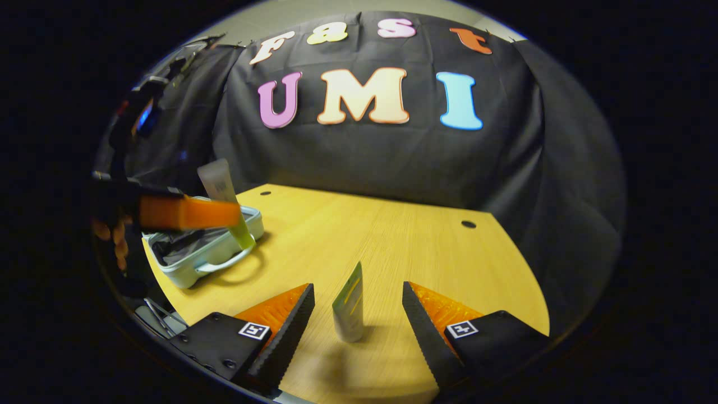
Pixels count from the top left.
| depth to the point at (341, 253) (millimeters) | 400 |
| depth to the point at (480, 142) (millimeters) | 554 |
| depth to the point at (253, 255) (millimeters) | 363 |
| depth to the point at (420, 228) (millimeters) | 520 |
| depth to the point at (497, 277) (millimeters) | 292 |
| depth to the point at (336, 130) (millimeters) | 674 |
